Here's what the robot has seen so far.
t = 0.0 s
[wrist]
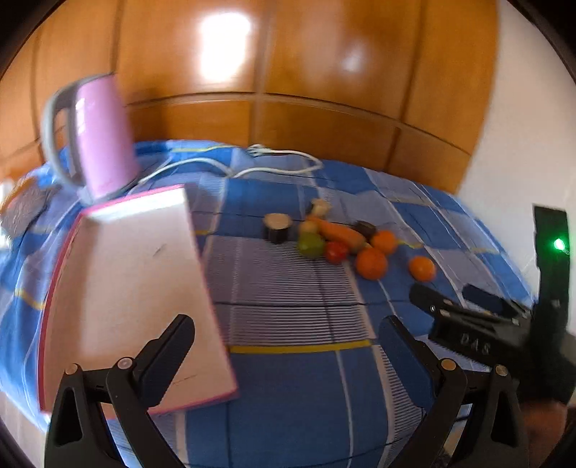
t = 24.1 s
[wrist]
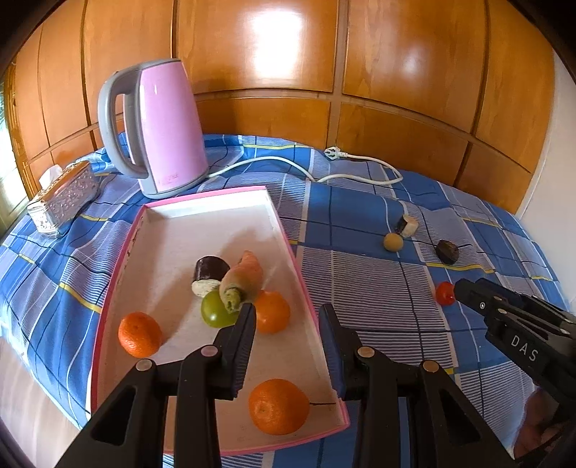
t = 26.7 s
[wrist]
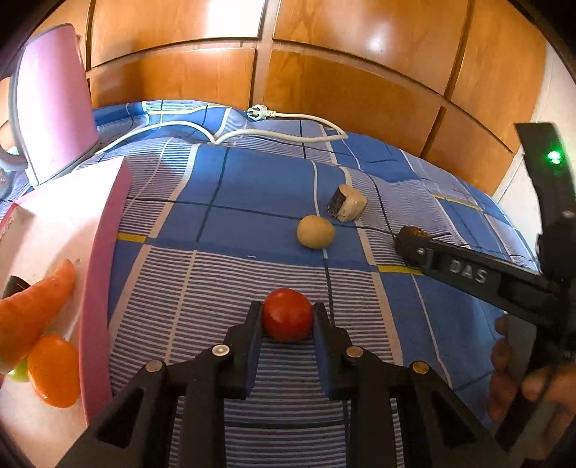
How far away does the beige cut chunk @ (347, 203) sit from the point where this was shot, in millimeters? 187
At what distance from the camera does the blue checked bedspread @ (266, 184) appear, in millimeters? 211
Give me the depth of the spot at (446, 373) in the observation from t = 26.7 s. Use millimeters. 107
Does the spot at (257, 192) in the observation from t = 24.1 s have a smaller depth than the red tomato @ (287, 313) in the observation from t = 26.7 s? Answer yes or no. no
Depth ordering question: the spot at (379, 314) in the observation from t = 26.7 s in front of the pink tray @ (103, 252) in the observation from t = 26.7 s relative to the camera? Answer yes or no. no
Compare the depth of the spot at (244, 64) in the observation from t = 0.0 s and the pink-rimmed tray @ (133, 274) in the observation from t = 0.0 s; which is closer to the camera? pink-rimmed tray @ (133, 274) in the observation from t = 0.0 s
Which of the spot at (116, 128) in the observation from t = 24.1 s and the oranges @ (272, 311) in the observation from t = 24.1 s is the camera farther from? spot at (116, 128) in the observation from t = 24.1 s
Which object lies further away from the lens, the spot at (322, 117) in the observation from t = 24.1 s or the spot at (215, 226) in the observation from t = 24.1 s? spot at (322, 117) in the observation from t = 24.1 s
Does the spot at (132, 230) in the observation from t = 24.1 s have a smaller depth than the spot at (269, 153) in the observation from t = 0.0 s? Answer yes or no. yes
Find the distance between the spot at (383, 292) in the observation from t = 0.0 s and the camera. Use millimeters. 246
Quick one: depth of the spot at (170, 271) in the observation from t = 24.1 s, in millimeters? 224
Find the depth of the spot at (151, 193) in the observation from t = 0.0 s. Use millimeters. 286
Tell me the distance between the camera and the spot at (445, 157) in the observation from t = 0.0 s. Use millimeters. 558
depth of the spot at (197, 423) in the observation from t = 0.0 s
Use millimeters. 119
